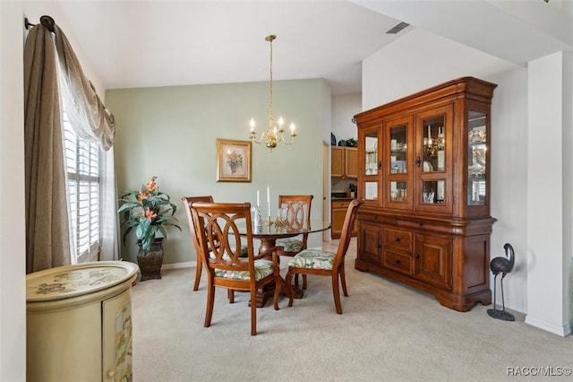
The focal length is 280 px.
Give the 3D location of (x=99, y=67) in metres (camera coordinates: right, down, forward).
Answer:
(-2.16, -1.42, 3.22)

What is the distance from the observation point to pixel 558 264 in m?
2.21

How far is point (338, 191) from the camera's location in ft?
22.9

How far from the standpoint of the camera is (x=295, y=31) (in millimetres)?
3162

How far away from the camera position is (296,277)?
3.20 m

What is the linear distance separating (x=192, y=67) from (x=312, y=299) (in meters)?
3.17

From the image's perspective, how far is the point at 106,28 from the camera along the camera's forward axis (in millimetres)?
2543

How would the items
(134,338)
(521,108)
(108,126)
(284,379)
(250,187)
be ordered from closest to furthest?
1. (284,379)
2. (134,338)
3. (521,108)
4. (108,126)
5. (250,187)

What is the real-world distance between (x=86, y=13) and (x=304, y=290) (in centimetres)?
328

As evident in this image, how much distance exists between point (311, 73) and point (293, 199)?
213cm

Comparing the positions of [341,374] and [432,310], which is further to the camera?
[432,310]

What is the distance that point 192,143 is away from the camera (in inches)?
163

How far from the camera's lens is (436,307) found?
269cm

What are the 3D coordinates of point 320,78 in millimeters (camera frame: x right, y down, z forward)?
(572, -1915, 4758)

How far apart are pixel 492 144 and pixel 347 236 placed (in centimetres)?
175

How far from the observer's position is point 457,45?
3.04 meters

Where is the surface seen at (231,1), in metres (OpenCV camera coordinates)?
(-0.49, -1.67, 2.46)

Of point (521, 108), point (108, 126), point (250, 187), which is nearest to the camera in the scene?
point (521, 108)

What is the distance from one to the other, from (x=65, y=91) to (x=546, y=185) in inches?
147

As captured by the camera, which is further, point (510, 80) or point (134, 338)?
point (510, 80)

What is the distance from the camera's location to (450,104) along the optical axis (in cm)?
268

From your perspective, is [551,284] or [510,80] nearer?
[551,284]

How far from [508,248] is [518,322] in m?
0.62
